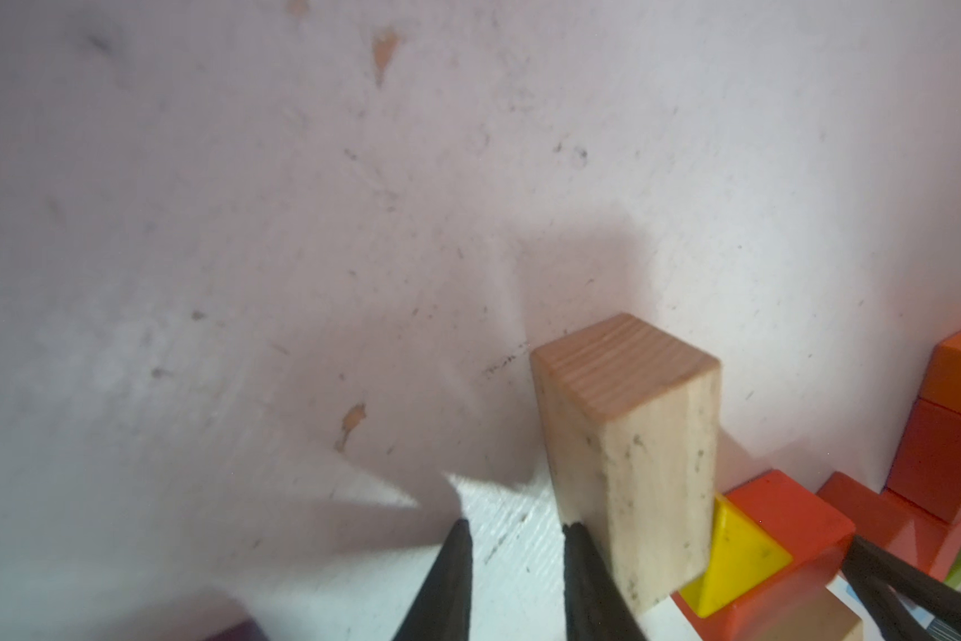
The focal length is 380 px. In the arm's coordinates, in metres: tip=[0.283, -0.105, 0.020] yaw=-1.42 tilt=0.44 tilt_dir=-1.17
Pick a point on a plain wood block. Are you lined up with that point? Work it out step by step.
Plain wood block: pixel (631, 465)
Where the gripper would land: (500, 516)
Error right in the image: about 0.015 m
Error up in the image: about 0.033 m
Image right, in the arm's axes = (cos(yaw), sin(yaw)) = (cos(-1.42), sin(-1.42)) = (0.150, -0.989)
Image up, in the arm's axes = (-sin(yaw), cos(yaw)) = (0.989, 0.150)
Move = error right * image right + error up * image up = 0.015 * (0.150, -0.989) + 0.033 * (0.989, 0.150) = (0.035, -0.010) m
New position = tip + move = (0.283, -0.105) + (0.035, -0.010) = (0.318, -0.115) m
Length of the move = sqrt(0.035^2 + (-0.010)^2) = 0.036 m
Lined up (within 0.02 m)? 0.036 >= 0.02, so no
